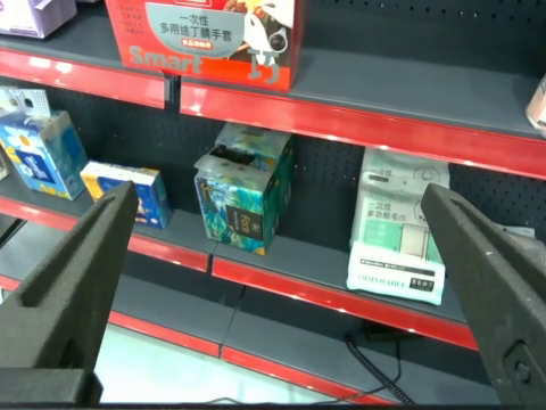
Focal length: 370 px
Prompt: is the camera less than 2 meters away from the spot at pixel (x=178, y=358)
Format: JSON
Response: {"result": true}

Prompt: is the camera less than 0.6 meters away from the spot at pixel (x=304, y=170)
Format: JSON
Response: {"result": false}

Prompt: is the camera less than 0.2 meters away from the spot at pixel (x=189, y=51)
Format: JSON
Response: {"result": false}

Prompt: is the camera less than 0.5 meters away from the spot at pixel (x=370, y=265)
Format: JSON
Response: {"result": false}

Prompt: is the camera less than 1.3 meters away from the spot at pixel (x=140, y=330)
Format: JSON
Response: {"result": true}

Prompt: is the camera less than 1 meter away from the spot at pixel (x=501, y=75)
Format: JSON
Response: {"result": true}

